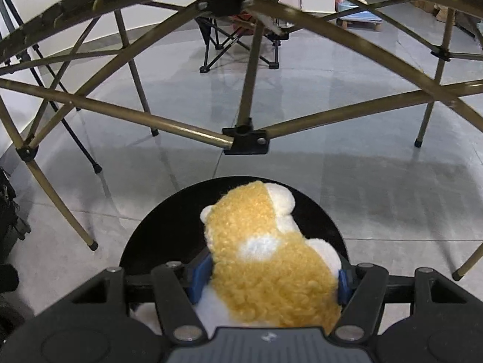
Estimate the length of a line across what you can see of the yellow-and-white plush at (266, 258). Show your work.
Actual size ≈ 5.3 cm
Endpoints: (213, 258), (339, 258)
Size in the image = 339 - 213 = 126 px
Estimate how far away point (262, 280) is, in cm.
9.9
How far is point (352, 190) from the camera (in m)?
0.643
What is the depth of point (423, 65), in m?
1.183
